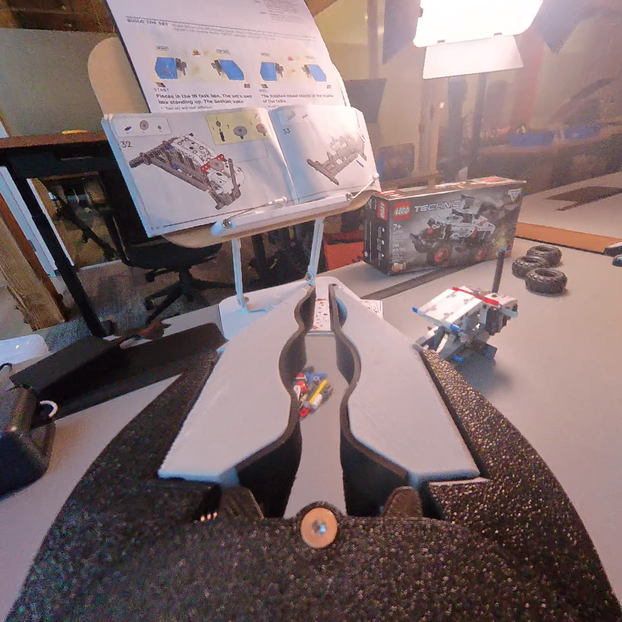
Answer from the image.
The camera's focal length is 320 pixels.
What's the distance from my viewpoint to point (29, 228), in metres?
2.977 metres
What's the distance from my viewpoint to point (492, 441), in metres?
0.067 metres
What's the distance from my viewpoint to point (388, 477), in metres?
0.065 metres
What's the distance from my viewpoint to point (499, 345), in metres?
0.388 metres
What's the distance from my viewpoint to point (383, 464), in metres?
0.065 metres
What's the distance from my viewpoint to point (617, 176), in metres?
1.094 metres
